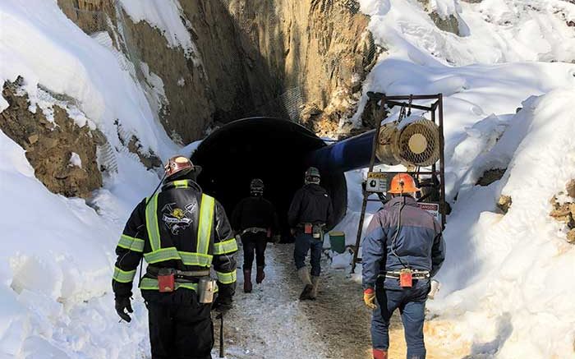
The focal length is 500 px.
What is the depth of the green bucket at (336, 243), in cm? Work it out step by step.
Edge pixels: (337, 231), (337, 253)
Actual size ~ 40.3 cm
Size in the image = 253 - 231 = 22 px
Distance from the camera = focal length * actual size / size in the image = 500 * 40.3 / 22 = 915.9 cm
